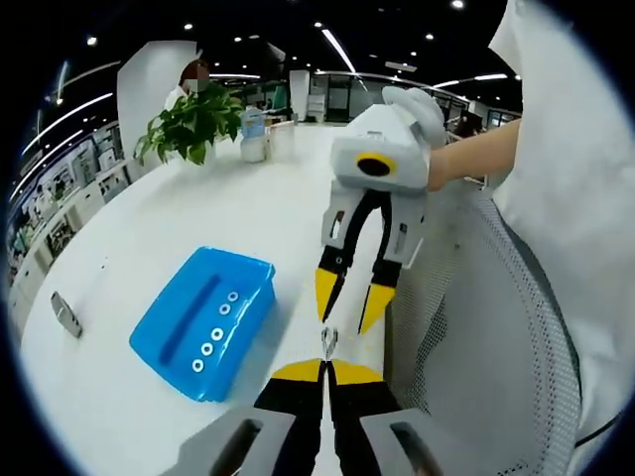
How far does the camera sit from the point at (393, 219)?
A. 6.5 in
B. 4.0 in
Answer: A. 6.5 in
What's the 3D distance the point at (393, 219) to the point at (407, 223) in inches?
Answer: 0.5 in.
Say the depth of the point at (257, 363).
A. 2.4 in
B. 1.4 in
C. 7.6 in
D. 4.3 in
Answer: C. 7.6 in
